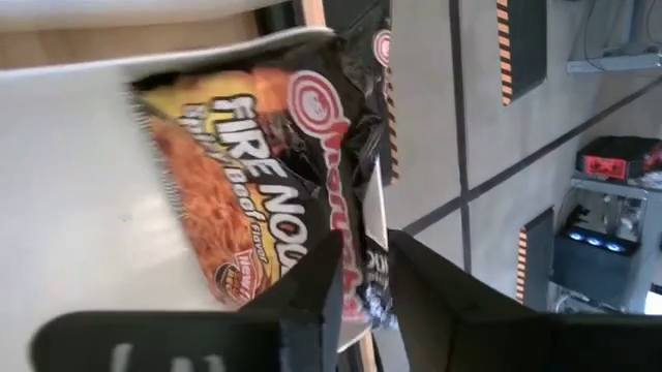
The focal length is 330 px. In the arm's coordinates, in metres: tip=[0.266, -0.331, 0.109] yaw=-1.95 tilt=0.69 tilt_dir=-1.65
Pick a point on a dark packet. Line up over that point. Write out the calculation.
Dark packet: pixel (263, 191)
Going straight down, the gripper lands at: (353, 239)
Offset right in the image: about -0.016 m
Offset up in the image: about 0.013 m
Image right, in the arm's axes = (cos(yaw), sin(yaw)) = (cos(-1.95), sin(-1.95)) = (-0.370, -0.929)
Image up, in the arm's axes = (-sin(yaw), cos(yaw)) = (0.929, -0.370)
Move = offset right * image right + offset up * image up = -0.016 * (-0.370, -0.929) + 0.013 * (0.929, -0.370) = (0.018, 0.010) m
New position = tip + move = (0.266, -0.331) + (0.018, 0.010) = (0.284, -0.321) m
Distance to move = sqrt(0.018^2 + 0.010^2) = 0.021 m
Lined up before moving (within 0.02 m)? 0.021 >= 0.02, so no
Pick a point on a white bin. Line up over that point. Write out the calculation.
White bin: pixel (84, 207)
Going straight down, the gripper lands at: (353, 239)
Offset right in the image: about -0.073 m
Offset up in the image: about 0.001 m
Image right, in the arm's axes = (cos(yaw), sin(yaw)) = (cos(-1.95), sin(-1.95)) = (-0.370, -0.929)
Image up, in the arm's axes = (-sin(yaw), cos(yaw)) = (0.929, -0.370)
Move = offset right * image right + offset up * image up = -0.073 * (-0.370, -0.929) + 0.001 * (0.929, -0.370) = (0.028, 0.067) m
New position = tip + move = (0.266, -0.331) + (0.028, 0.067) = (0.294, -0.264) m
Distance to move = sqrt(0.028^2 + 0.067^2) = 0.073 m
Lined up before moving (within 0.02 m)? 0.073 >= 0.02, so no
